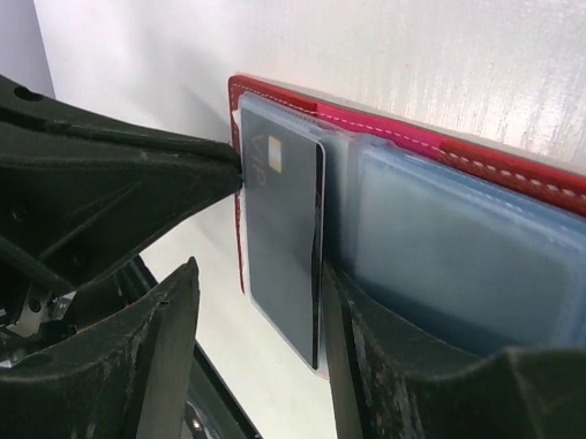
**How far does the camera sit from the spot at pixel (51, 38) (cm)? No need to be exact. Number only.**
50

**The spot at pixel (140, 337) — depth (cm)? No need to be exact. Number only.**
9

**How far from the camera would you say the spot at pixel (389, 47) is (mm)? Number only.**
110

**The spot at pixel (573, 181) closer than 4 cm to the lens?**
No.

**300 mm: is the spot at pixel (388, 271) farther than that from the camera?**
No.

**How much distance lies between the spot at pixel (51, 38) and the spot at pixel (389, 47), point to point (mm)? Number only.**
515

